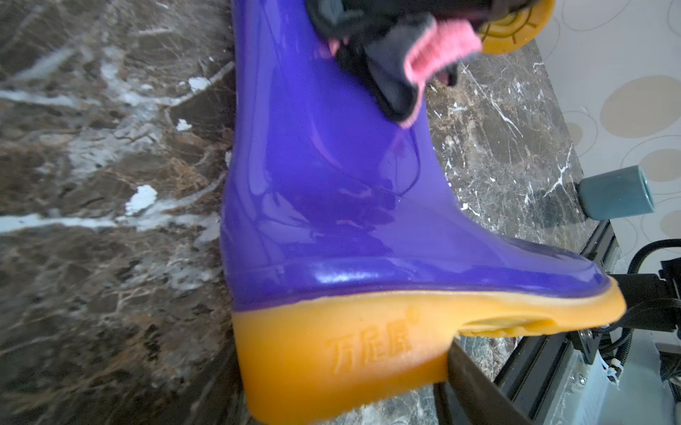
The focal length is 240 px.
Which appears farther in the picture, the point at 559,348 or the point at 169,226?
the point at 559,348

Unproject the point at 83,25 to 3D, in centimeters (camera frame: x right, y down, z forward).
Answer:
(-10.3, -7.1, 9.6)

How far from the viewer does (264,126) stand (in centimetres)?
11.7

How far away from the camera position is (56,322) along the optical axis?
0.250 ft

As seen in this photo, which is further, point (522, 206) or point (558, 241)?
point (558, 241)

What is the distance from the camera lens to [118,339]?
83 millimetres

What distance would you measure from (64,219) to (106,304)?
31mm

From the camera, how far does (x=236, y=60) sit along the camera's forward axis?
0.123 metres

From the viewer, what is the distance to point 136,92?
0.101 m

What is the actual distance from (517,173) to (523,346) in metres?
0.191

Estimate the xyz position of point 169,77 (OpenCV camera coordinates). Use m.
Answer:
(-0.077, -0.058, 0.109)

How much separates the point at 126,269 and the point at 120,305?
12 millimetres

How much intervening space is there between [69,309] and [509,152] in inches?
15.59

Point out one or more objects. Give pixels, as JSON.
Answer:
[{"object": "purple shaft", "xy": [332, 176]}]

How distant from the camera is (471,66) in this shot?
297mm

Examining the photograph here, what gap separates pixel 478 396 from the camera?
0.211ft

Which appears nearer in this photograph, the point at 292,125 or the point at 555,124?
the point at 292,125

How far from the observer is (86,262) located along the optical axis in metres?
0.083
